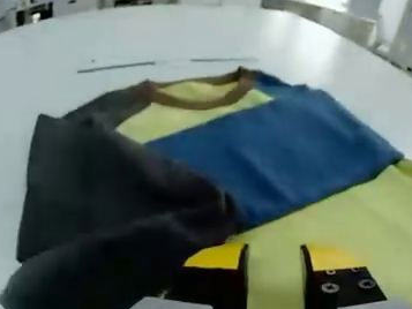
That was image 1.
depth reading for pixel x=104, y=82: 285 millimetres
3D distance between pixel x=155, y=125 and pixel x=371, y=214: 192 millimetres
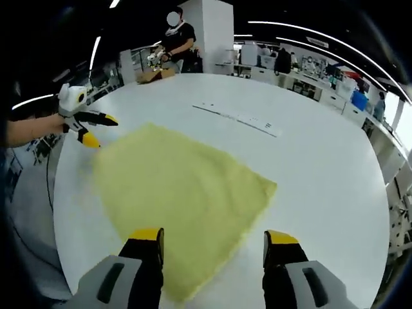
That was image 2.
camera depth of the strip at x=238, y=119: 352 millimetres
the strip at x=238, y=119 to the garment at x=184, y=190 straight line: 249 millimetres
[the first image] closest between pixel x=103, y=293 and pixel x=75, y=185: pixel x=103, y=293
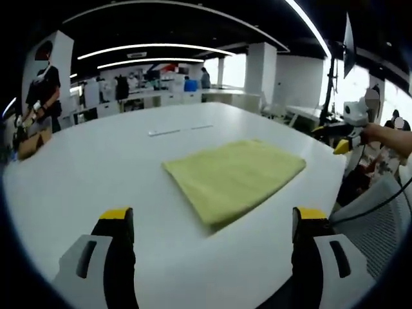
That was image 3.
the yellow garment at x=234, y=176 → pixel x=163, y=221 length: 183 millimetres
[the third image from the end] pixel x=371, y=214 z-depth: 147 millimetres
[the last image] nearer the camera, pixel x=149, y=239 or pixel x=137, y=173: pixel x=149, y=239
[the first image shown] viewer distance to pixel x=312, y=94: 278 millimetres
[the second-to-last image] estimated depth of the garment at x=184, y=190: 201 millimetres
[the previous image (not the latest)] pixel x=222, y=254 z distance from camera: 137 millimetres
